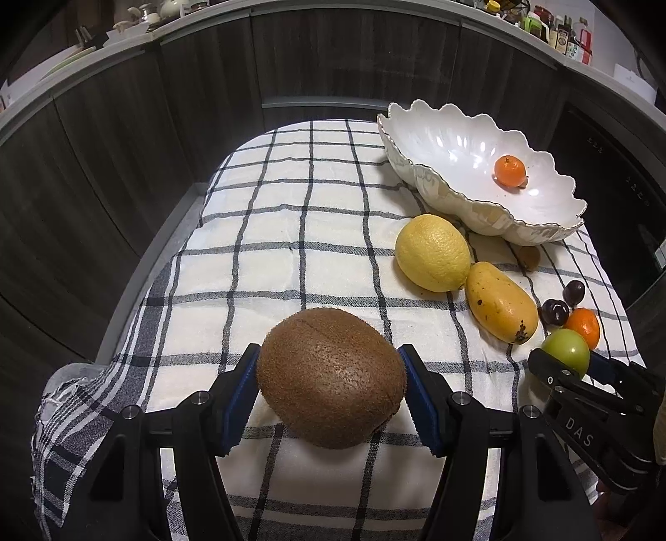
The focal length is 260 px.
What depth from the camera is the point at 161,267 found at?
814mm

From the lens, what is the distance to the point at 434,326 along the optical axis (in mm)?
181

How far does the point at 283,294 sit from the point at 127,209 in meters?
0.79

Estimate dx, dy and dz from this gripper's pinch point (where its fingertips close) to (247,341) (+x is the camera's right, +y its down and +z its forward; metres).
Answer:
(-0.059, 0.007, 0.043)

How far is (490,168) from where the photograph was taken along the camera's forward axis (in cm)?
30.8

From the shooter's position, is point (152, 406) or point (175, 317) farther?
point (175, 317)

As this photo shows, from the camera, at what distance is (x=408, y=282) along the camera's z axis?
0.20 meters

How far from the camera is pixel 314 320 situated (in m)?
0.10

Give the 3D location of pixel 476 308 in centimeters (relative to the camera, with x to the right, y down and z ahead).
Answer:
(11.0, 1.9, 17.0)

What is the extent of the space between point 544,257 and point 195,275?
1.229 feet

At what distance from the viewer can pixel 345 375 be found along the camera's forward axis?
0.08 m

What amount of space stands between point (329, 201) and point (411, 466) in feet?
0.81

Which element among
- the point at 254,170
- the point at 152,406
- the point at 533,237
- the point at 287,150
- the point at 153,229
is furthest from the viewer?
the point at 153,229

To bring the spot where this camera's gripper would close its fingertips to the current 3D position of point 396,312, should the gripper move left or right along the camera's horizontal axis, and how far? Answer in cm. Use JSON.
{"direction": "right", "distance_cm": 5.0}

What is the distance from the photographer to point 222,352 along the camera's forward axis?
0.551 ft

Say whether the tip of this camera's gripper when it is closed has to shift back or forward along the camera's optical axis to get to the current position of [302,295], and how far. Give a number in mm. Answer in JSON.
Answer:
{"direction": "forward", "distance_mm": 65}

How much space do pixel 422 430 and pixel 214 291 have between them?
183mm

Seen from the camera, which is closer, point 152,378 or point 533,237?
point 152,378

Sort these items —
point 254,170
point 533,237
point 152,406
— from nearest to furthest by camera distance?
point 152,406 → point 533,237 → point 254,170

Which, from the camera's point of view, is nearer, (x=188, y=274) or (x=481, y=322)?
(x=481, y=322)

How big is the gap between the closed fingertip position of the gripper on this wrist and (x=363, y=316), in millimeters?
62

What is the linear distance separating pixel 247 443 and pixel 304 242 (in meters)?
0.17

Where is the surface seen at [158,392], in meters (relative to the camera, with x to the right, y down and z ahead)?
(-0.127, 0.081, 0.145)

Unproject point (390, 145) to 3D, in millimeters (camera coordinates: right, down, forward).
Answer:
(58, -132, 217)

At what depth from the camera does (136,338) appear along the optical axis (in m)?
0.17

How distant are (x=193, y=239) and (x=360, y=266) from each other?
0.17 meters

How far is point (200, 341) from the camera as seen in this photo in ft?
0.56
